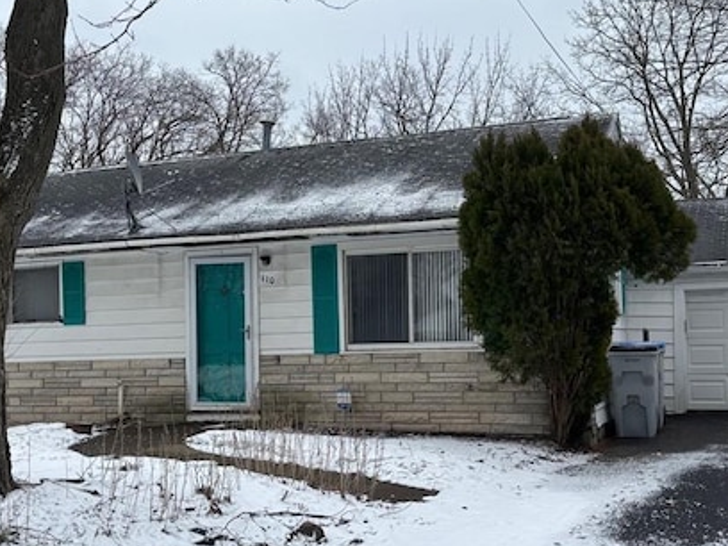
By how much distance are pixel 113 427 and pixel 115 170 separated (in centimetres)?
529

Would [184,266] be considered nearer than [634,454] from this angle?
No

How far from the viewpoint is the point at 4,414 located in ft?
17.1

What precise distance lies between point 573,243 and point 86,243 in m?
6.32

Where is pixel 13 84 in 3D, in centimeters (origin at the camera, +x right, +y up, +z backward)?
(-213, 114, -547)

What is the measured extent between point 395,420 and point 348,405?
588 mm

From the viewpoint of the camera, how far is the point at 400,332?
10.5 metres

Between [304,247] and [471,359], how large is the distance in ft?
8.19

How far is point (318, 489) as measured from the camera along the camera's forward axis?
6680mm

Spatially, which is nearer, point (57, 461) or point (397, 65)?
point (57, 461)

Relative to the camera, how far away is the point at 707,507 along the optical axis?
638 cm

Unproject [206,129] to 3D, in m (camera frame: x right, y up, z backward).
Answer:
(-5.62, 5.10, -31.90)

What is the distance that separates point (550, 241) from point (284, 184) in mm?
4968

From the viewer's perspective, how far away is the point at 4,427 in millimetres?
5190

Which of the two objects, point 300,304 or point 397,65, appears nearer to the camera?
point 300,304

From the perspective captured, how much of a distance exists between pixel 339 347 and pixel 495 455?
2.82 meters

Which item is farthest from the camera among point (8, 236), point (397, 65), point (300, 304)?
point (397, 65)

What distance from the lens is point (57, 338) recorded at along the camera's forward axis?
12095 mm

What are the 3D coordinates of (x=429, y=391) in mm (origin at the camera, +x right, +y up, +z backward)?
(763, -1390, -10288)

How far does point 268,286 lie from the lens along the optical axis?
11.1 meters

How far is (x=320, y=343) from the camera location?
1078cm

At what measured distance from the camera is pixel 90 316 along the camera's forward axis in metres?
11.9

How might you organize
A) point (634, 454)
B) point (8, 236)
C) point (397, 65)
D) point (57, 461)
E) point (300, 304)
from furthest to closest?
point (397, 65), point (300, 304), point (634, 454), point (57, 461), point (8, 236)
